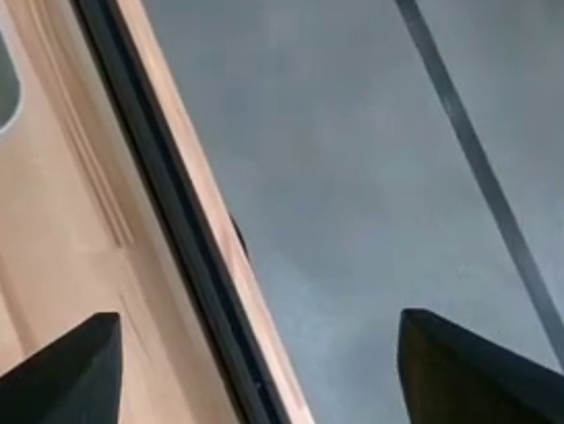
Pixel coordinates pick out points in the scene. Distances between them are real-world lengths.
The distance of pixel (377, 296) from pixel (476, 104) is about 0.7 m.
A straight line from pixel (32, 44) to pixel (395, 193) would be 1.4 m long.
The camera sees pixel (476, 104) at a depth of 1.9 m.
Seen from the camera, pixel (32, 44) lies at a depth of 0.4 m.
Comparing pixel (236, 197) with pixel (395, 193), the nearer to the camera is pixel (236, 197).
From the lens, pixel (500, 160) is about 1.9 m away.
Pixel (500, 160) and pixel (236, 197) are 0.8 m apart.
